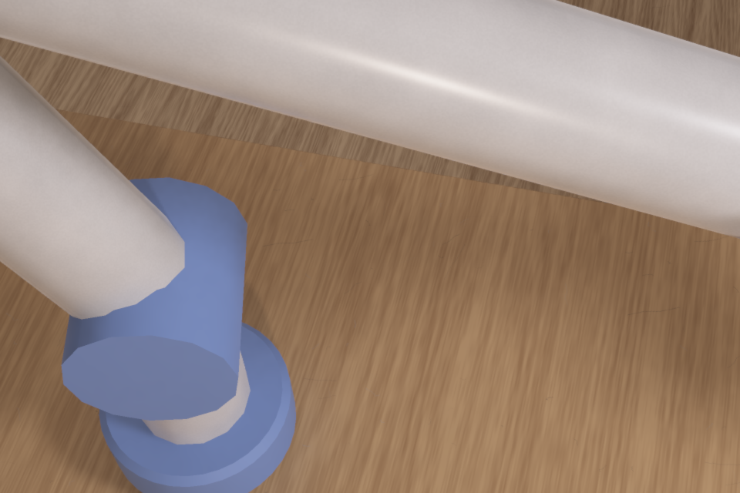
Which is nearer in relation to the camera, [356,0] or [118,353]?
[356,0]

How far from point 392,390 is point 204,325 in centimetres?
17.6

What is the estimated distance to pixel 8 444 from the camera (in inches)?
24.57

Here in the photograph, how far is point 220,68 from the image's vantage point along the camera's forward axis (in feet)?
1.11

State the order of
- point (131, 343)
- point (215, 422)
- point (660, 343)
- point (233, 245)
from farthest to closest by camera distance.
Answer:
1. point (660, 343)
2. point (215, 422)
3. point (233, 245)
4. point (131, 343)

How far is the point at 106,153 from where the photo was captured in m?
0.74

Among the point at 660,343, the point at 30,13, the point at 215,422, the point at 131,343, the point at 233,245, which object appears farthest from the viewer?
the point at 660,343

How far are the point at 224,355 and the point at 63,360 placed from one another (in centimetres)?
6.9

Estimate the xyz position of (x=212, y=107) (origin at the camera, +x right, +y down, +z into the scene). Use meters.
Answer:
(-0.267, -0.235, 1.926)

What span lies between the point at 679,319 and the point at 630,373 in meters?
0.05

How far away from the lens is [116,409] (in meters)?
0.52

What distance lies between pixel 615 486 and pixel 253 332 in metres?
0.21

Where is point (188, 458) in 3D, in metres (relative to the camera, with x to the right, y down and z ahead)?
(-0.092, 0.107, 0.576)

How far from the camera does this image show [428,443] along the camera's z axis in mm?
612

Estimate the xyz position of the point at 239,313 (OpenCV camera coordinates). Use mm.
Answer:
(-59, 30, 513)

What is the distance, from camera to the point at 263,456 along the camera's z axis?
58.1 centimetres

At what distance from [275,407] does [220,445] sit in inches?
1.34

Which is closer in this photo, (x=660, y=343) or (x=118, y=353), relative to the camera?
(x=118, y=353)

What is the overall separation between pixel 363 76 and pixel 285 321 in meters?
0.34

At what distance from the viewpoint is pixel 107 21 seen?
32.8 cm

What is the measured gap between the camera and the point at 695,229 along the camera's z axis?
0.69 m

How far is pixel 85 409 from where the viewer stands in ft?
2.08

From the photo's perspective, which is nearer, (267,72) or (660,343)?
(267,72)
